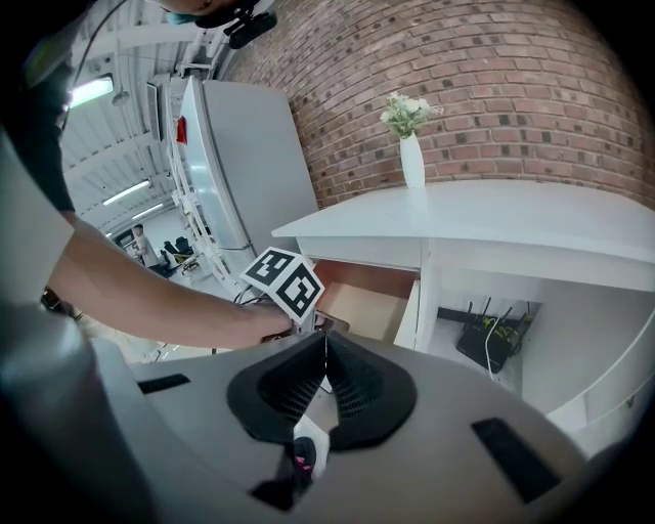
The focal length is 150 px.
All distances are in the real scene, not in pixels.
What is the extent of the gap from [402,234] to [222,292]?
2.480 metres

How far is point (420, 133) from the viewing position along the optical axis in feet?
1.591

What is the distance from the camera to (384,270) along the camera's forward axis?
31.7cm

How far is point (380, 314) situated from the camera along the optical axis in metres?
0.353

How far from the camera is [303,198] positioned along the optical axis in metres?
0.860

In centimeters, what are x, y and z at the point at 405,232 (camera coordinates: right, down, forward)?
(8.4, -2.8, 15.9)

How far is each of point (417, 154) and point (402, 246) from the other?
425 mm

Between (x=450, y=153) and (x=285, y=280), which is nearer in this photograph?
(x=285, y=280)

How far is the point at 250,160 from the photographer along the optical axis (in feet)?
1.942

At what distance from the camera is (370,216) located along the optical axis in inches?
10.05

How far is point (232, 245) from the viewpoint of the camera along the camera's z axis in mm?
663

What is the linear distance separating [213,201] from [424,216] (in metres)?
0.778

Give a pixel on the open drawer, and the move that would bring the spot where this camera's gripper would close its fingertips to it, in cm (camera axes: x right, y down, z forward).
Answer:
[369, 306], offset (11.4, 7.2, 27.6)

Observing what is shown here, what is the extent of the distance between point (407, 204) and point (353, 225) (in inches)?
5.52

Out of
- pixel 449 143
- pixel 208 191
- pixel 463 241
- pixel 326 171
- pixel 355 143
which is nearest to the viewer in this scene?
pixel 463 241

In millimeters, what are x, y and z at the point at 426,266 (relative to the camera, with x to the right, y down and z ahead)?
(153, 13, 221)

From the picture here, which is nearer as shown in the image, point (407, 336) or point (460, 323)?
point (407, 336)

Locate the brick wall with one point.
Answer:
(492,83)

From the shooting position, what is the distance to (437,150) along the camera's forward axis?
48.1cm
